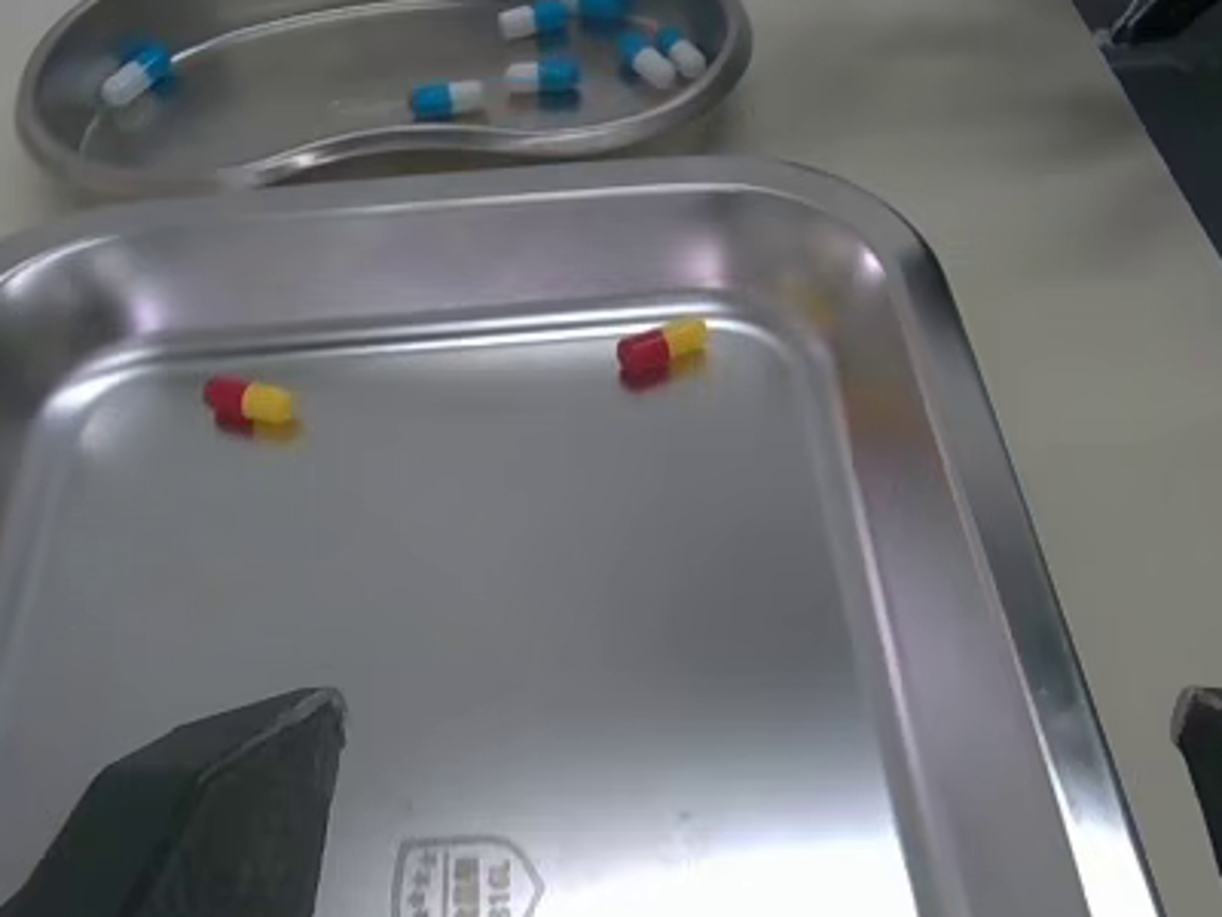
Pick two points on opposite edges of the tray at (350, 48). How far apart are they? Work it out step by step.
Real span: about 18.2 cm
Opposite edges: (22, 79), (743, 13)
Span in the image = sqrt((743 - 22)^2 + (79 - 13)^2) = 724 px
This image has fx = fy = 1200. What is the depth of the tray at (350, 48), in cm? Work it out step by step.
Depth = focal length * real span / span in the image = 1200 * 18.2 / 724 = 30.2 cm
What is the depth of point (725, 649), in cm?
21.9
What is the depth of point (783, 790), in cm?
20.2
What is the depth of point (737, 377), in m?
0.258
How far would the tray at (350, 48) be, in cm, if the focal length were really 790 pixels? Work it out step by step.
Depth = focal length * real span / span in the image = 790 * 18.2 / 724 = 19.9 cm
